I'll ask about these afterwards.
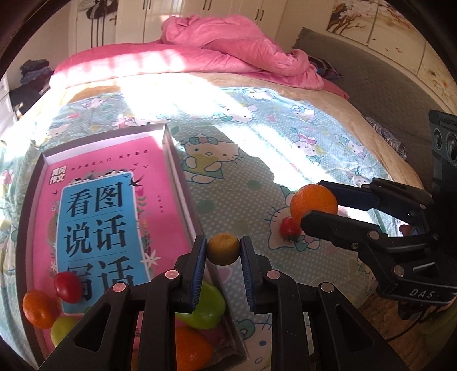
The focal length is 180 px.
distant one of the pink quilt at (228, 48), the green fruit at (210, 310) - the pink quilt
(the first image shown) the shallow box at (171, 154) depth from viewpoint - 21 cm
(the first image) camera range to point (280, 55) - 47 cm
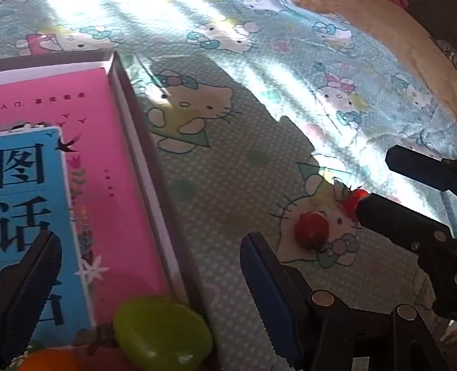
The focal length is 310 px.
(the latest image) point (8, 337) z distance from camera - 6 cm
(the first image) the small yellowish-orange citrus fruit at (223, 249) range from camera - 11 cm
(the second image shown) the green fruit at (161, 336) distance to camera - 13 cm
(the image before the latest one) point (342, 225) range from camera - 9 cm
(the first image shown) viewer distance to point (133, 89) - 37 cm
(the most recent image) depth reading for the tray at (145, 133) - 21 cm
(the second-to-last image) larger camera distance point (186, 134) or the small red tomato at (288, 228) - point (186, 134)
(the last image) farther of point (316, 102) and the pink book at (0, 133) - point (316, 102)
